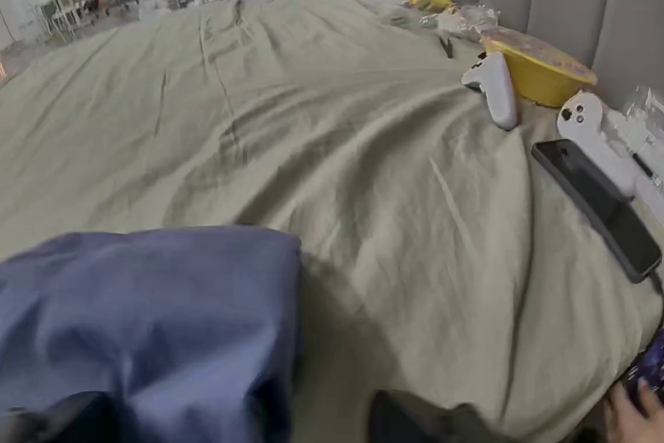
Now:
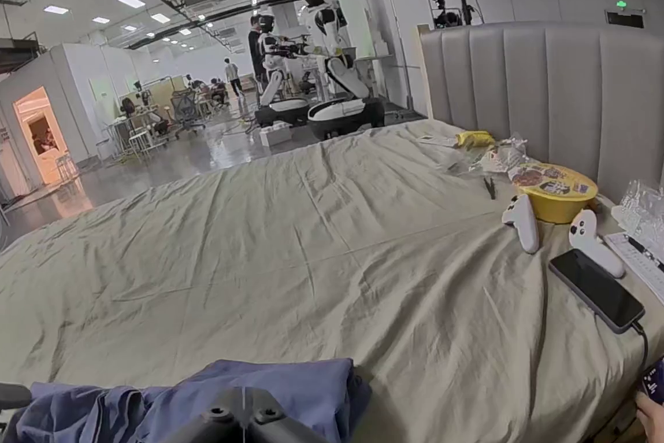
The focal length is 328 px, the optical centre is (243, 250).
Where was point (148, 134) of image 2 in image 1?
[74, 12]
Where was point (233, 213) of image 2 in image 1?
[102, 66]
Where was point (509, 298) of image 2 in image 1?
[473, 184]
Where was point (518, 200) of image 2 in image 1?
[488, 58]
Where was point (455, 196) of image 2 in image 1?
[397, 45]
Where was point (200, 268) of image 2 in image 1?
[36, 131]
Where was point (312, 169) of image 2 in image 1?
[217, 16]
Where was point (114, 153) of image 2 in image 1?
[39, 35]
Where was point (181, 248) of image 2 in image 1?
[30, 112]
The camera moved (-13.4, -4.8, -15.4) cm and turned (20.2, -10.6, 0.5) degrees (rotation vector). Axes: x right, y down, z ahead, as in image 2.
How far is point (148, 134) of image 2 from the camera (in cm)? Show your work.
In image 1: (74, 12)
Lens distortion: too large to triangulate
Depth: about 584.0 cm
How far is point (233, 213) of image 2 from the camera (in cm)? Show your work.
In image 1: (102, 66)
Lens distortion: too large to triangulate
Depth: about 80.9 cm
